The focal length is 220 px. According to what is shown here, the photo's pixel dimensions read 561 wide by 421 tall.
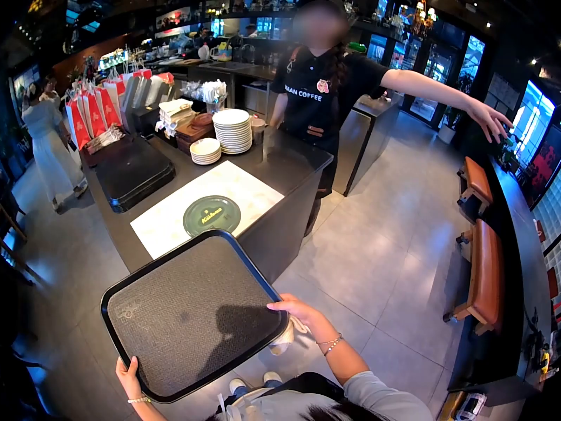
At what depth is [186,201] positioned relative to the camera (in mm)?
672

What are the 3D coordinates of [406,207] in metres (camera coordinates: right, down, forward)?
(1.484, -0.045, 2.222)

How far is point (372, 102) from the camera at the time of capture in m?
2.047

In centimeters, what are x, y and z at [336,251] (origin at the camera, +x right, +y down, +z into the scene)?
(45.8, 32.9, 169.3)

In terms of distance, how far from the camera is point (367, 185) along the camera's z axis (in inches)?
92.75

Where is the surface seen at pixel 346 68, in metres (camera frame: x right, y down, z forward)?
(0.245, -0.534, 0.652)

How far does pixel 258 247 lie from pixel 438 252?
2078 millimetres

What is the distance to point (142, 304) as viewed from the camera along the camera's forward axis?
37.9 centimetres

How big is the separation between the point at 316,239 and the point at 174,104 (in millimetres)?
1459

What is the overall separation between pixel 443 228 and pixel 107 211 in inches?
117.74

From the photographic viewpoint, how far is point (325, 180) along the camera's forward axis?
44.67 inches

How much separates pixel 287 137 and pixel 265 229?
0.540 m

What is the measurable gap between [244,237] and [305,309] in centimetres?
31.0

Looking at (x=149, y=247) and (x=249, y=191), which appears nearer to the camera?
(x=149, y=247)

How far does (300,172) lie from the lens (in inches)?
32.66

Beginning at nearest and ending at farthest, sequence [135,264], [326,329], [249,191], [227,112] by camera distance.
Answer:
[326,329]
[135,264]
[249,191]
[227,112]

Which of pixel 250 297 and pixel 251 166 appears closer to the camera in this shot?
pixel 250 297

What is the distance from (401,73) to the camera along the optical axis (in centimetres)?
48.7

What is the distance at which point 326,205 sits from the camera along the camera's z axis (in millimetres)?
2096

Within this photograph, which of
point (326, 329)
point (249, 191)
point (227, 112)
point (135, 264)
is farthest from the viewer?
point (227, 112)

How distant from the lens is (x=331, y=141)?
3.021 feet

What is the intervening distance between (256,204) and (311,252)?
110.0cm

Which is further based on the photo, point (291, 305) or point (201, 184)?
point (201, 184)
